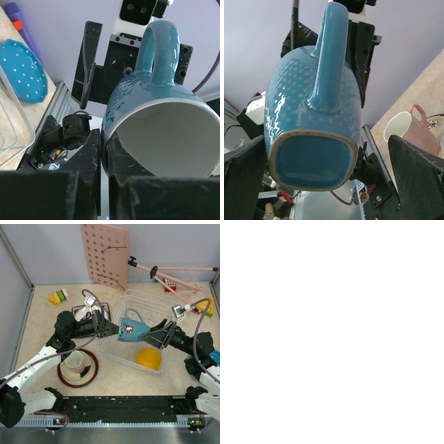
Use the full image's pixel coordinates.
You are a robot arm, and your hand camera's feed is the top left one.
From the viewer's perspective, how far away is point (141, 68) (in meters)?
0.17

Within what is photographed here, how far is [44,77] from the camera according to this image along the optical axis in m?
0.67

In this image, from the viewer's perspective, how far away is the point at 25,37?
681 millimetres

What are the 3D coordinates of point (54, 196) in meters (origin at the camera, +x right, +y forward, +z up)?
(-0.009, 0.031, -0.014)

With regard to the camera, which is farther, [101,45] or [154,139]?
[101,45]

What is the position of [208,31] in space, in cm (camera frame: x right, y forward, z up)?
(32.4, 65.7, 25.9)

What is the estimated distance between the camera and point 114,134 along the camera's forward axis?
0.13 metres

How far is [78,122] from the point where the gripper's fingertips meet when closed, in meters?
0.38

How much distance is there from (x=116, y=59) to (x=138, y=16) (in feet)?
0.20

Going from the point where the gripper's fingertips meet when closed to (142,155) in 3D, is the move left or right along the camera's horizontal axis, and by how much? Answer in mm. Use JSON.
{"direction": "right", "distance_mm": 33}

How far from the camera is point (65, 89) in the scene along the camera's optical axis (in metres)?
0.83

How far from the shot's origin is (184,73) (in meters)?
0.25

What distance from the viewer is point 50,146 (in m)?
0.55

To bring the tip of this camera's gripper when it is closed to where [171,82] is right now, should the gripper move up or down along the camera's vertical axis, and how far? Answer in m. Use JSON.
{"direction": "up", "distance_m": 0.037}

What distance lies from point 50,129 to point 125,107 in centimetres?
53.4

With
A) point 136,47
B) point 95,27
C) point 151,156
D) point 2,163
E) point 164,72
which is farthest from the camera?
point 2,163

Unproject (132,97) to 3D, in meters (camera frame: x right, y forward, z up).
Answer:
(0.015, 0.130, 0.008)

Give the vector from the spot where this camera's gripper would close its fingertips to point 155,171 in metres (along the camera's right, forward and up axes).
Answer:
(0.042, 0.015, -0.031)

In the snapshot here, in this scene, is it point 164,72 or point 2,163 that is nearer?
point 164,72

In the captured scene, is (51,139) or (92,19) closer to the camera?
(51,139)

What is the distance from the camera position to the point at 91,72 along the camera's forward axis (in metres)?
0.22

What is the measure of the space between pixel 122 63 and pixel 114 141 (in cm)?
18.4

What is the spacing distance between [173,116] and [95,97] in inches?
5.08

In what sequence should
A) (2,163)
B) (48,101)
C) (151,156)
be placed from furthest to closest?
(48,101)
(2,163)
(151,156)

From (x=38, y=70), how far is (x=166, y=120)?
57.4 cm

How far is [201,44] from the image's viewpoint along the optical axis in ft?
2.24

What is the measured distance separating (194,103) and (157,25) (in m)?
0.06
